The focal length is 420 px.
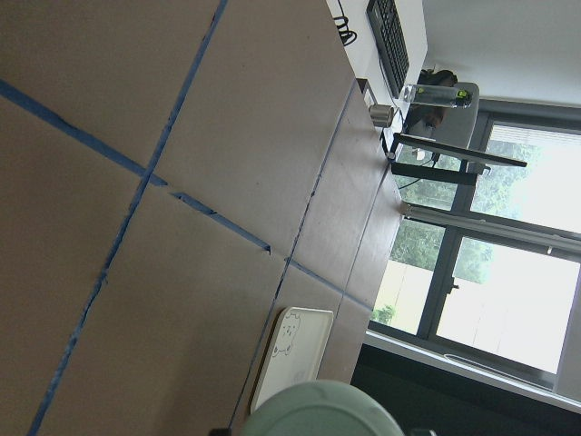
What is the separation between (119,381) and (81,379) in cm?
5.4

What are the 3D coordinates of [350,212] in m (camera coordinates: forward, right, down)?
(1.034, 0.147, -0.020)

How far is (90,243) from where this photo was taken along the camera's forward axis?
0.393 meters

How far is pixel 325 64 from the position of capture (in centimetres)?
73.6

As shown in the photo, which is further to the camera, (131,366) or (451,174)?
(451,174)

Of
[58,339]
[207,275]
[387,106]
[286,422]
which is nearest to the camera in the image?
[286,422]

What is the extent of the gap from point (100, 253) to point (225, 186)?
0.196 metres

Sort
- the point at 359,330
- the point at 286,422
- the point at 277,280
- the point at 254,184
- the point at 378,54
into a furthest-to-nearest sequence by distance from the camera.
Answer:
the point at 359,330 → the point at 378,54 → the point at 277,280 → the point at 254,184 → the point at 286,422

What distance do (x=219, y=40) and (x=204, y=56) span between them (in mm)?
32

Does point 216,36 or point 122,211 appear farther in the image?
point 216,36

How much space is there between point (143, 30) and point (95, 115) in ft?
0.312

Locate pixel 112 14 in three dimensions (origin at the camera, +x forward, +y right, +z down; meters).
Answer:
(0.361, -0.153, -0.176)

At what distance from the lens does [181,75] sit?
446mm

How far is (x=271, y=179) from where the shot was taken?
65.9 cm

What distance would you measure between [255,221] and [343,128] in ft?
1.109

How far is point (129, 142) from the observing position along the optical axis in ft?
1.332

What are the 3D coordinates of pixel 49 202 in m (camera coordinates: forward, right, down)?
(0.349, -0.200, -0.015)

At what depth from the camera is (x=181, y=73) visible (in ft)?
1.461

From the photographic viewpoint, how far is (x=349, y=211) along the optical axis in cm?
102.0

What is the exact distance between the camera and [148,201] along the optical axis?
0.445 metres

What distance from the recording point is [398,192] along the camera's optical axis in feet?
4.634

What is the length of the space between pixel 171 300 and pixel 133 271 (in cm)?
8.0
